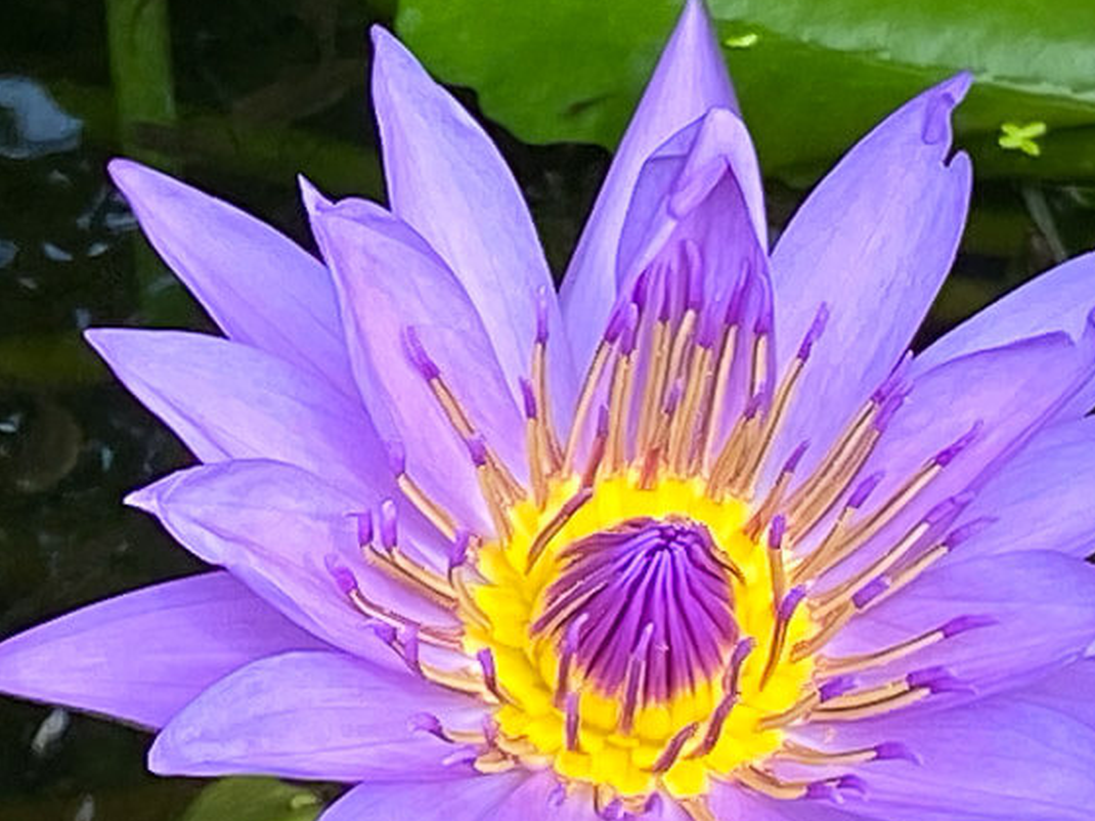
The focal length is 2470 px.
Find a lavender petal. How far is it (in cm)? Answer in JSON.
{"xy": [141, 648], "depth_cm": 22.2}
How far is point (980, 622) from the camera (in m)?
0.223
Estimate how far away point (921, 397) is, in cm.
23.2
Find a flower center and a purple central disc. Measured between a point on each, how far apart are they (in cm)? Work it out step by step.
Flower center: at (638, 636), depth ≈ 22.9 cm
Purple central disc: at (642, 608), depth ≈ 22.7 cm
Difference in the image plane ≈ 0.3 cm
Depth difference = 22.9 − 22.7 = 0.2 cm
Total distance = √(difference in the image plane² + depth difference²) = √(0.3² + 0.2²) = 0.4 cm
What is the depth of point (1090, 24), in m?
0.294
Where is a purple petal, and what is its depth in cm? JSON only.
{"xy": [466, 212], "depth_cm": 23.6}
